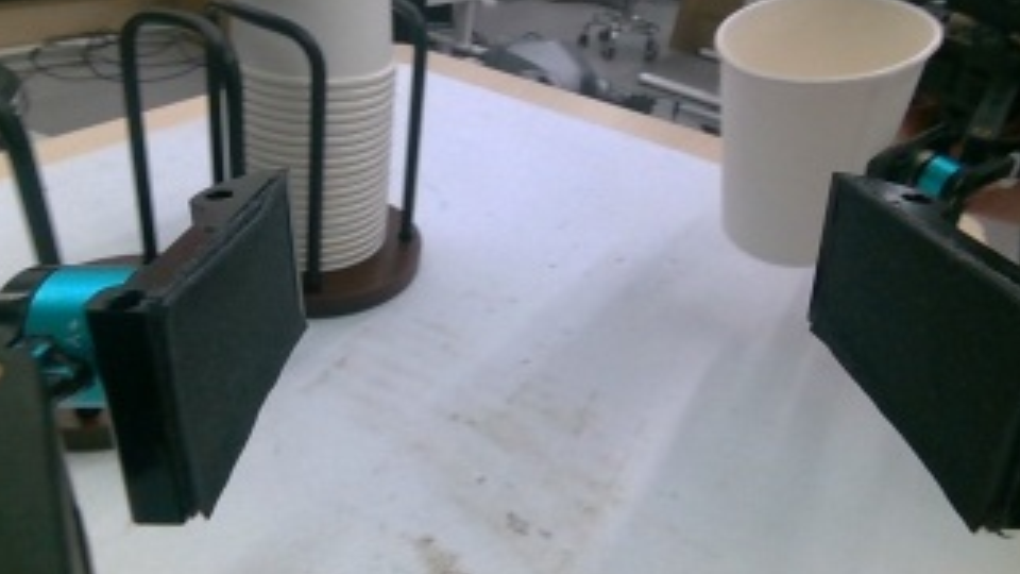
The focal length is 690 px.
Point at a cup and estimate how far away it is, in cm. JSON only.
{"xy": [823, 52], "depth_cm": 28.2}
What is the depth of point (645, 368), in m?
0.316
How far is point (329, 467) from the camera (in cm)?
24.5
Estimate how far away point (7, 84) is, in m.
1.055
